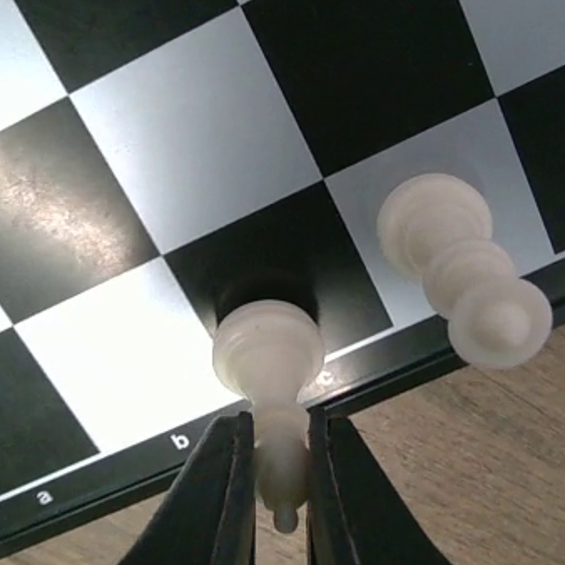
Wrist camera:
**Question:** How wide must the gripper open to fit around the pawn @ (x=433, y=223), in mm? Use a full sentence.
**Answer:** For the pawn @ (x=433, y=223), the width is 12 millimeters.

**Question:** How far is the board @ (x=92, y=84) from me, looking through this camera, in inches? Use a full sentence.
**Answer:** The distance from the camera to the board @ (x=92, y=84) is 4.1 inches.

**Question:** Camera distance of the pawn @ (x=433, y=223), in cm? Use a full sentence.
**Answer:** The range from the camera to the pawn @ (x=433, y=223) is 10.1 centimeters.

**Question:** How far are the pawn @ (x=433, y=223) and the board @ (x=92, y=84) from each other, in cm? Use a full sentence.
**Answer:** The pawn @ (x=433, y=223) and the board @ (x=92, y=84) are 5.9 centimeters apart.

